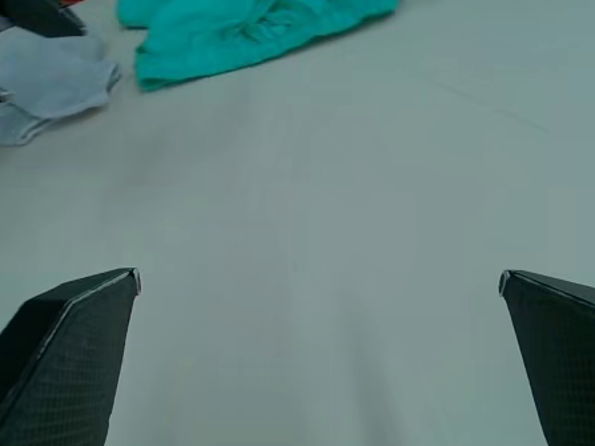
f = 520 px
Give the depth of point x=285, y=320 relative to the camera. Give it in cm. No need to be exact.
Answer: Relative to the camera, point x=285, y=320 sits at a depth of 23 centimetres.
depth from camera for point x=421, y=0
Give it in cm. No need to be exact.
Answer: The camera sees point x=421, y=0 at a depth of 46 centimetres.
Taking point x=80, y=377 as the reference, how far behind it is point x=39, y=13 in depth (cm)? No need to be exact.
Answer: Along the optical axis, point x=39, y=13 is offset behind point x=80, y=377 by 23 centimetres.
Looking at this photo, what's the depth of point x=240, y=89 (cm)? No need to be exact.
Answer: The camera is separated from point x=240, y=89 by 41 centimetres.
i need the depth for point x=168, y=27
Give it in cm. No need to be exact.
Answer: The photo places point x=168, y=27 at a depth of 44 centimetres.
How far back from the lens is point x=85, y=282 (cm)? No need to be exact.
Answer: From the viewpoint of this photo, point x=85, y=282 is 9 centimetres away.
